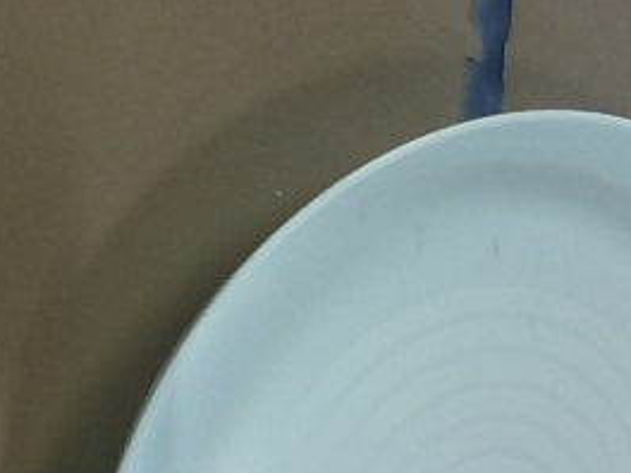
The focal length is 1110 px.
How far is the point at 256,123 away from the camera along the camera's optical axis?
0.669ft

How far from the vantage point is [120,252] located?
194 mm

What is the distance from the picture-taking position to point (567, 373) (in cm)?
24.2

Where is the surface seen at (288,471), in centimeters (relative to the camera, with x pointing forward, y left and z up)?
(21.0, 0.5, -4.4)

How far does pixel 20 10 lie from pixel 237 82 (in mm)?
42

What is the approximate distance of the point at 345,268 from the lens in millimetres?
209

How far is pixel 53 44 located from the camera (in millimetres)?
184

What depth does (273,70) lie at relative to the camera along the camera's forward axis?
205 mm

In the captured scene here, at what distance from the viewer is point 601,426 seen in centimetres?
24.8

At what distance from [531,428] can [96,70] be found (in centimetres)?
11.8

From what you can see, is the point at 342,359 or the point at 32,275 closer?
the point at 32,275

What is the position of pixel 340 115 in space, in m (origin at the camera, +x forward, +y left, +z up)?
(0.212, -0.005, 0.023)

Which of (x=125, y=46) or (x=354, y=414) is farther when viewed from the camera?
(x=354, y=414)

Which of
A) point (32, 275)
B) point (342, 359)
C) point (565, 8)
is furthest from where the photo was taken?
point (565, 8)

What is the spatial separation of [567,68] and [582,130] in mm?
25

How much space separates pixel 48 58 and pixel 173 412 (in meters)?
0.063

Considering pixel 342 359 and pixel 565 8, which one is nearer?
pixel 342 359

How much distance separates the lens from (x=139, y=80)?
19.2 cm

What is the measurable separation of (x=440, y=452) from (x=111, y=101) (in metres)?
0.097

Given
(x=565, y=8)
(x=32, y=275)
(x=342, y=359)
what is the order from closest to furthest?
(x=32, y=275), (x=342, y=359), (x=565, y=8)

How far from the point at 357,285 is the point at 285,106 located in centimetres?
3.6

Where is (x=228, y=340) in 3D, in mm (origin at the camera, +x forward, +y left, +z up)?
(192, 15, -18)

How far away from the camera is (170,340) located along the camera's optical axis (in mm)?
200
